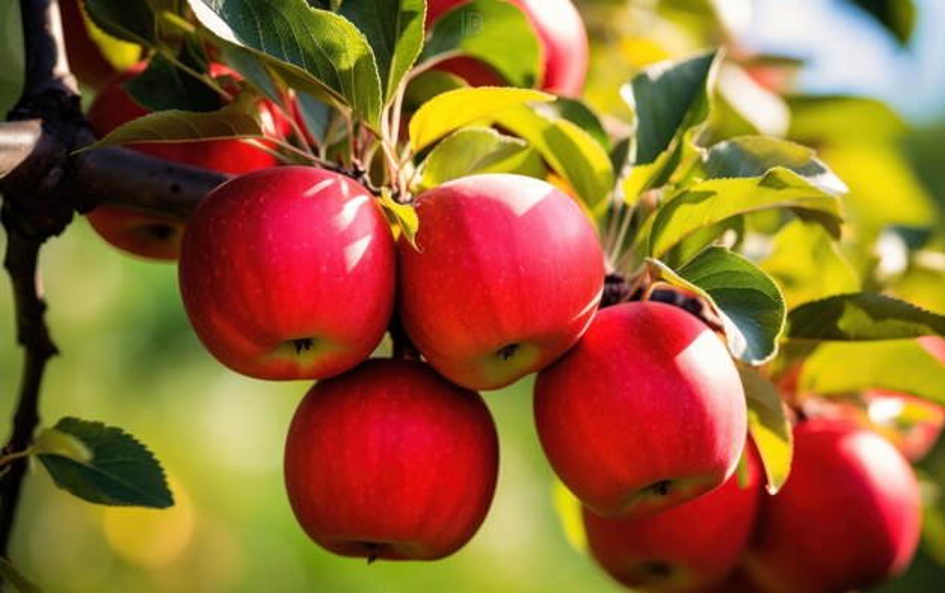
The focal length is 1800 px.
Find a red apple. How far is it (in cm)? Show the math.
Pixel: (642, 411)
Edges: (577, 497), (707, 326)
Apparent span = sqrt((707 - 577)^2 + (497 - 326)^2) = 215 px
Physical span: about 7.6 cm
Distance from the camera = focal length * physical span / apparent span = 1800 * 7.6 / 215 = 63.6 cm
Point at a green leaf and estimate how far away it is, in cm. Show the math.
Pixel: (740, 202)
Edges: (655, 218), (835, 196)
Apparent span = sqrt((835 - 655)^2 + (218 - 196)^2) = 181 px
Physical span: about 6.5 cm
Distance from the camera = focal length * physical span / apparent span = 1800 * 6.5 / 181 = 64.6 cm
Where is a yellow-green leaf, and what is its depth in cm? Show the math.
Pixel: (465, 110)
Edges: (411, 129), (553, 95)
Apparent span = sqrt((553 - 411)^2 + (129 - 95)^2) = 146 px
Physical span: about 5.3 cm
Distance from the camera = focal length * physical span / apparent span = 1800 * 5.3 / 146 = 65.3 cm
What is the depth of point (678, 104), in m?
0.72
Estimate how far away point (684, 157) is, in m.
0.70
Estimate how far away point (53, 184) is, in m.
0.64
